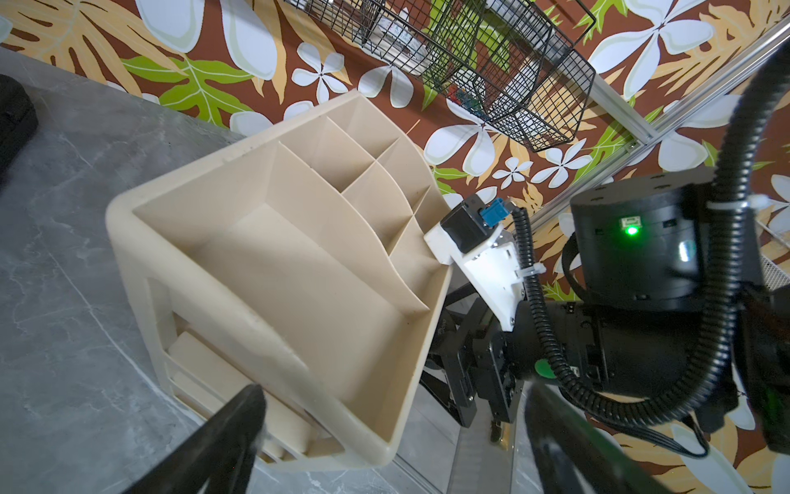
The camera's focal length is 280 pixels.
Q1. Given the gripper's current pointing direction, how far ahead of the fingertips is the beige plastic organiser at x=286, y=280? I need it in cm. Write numbers in words.
A1. Nine centimetres

Q2. Side of the beige plastic organiser with respect to the end effector: left or right?
A2. Left

